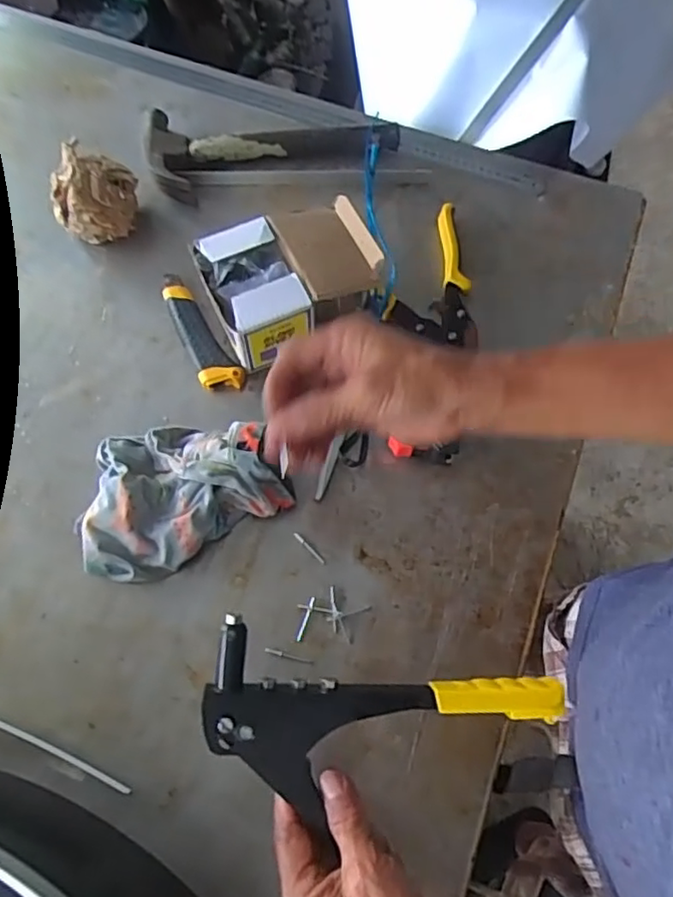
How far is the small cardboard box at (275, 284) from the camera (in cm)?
61.0
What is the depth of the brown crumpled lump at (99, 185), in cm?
64.6
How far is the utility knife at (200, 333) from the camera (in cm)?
62.8
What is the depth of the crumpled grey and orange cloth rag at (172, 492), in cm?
55.4
